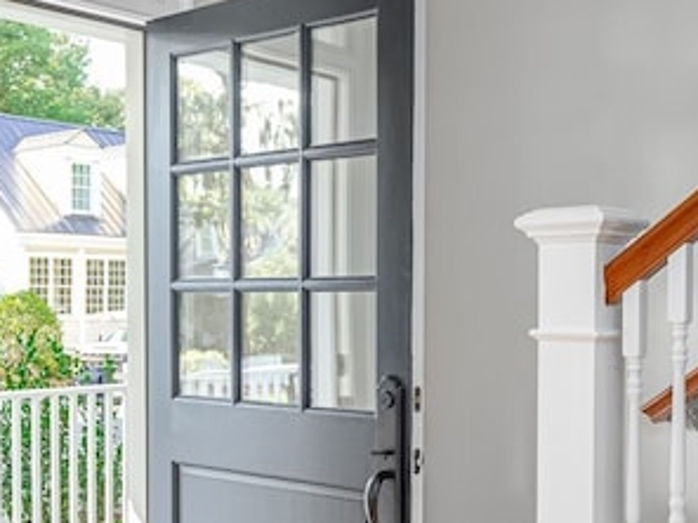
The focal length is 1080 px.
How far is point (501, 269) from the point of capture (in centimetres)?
350

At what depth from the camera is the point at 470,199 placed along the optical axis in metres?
3.60

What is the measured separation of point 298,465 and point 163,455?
1.67ft

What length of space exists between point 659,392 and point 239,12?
1.59 meters

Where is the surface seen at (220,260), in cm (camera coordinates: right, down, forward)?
(-34, 0, 288)

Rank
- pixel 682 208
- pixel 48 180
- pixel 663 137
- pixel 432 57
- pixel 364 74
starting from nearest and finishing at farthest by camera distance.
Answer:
1. pixel 682 208
2. pixel 364 74
3. pixel 663 137
4. pixel 432 57
5. pixel 48 180

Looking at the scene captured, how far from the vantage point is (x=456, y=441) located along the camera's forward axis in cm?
361

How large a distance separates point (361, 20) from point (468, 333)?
1.33 meters

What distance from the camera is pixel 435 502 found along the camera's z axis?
367 cm

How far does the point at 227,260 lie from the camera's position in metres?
2.86

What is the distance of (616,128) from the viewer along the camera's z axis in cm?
327

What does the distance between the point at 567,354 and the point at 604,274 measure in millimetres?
168

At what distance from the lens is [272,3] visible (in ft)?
9.02

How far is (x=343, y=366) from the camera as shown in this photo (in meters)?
2.62

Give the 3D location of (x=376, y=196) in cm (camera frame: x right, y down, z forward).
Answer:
(6, -15, 252)

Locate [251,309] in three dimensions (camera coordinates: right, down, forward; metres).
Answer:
(-0.25, 0.13, 2.80)

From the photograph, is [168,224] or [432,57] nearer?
[168,224]

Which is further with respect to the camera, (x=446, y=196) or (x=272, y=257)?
(x=446, y=196)

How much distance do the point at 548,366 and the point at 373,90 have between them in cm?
81

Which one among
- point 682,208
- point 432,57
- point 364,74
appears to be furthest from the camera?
point 432,57

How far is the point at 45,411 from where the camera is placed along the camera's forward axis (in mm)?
5491

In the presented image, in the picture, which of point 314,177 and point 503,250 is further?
point 503,250

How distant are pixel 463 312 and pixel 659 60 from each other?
988 mm
